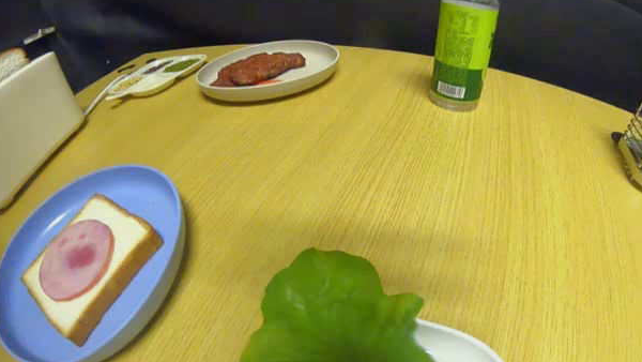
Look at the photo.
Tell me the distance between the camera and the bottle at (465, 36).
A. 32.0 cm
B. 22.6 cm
A.
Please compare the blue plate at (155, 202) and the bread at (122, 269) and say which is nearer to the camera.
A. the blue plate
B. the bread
B.
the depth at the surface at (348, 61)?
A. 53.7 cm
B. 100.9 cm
A.
